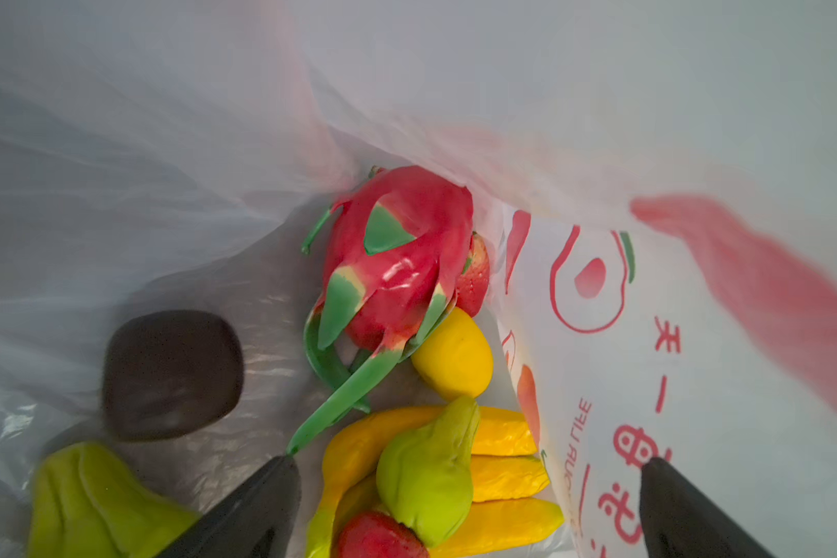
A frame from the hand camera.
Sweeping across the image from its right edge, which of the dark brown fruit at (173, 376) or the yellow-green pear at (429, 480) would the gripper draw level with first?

the yellow-green pear

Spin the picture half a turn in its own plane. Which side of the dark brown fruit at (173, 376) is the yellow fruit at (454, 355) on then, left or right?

left

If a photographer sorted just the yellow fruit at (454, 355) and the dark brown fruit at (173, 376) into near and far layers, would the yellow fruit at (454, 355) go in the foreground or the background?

the background

